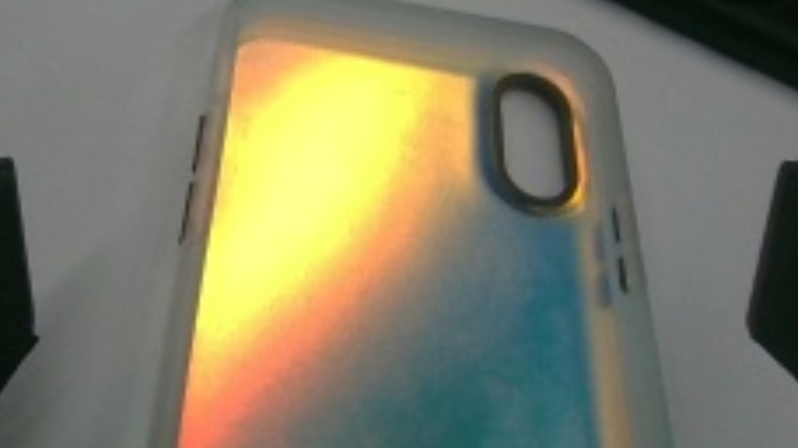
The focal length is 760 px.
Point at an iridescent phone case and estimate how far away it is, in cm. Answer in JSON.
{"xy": [414, 428], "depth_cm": 11.2}
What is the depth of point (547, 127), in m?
0.15
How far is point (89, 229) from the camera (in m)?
0.12
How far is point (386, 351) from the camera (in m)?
0.12
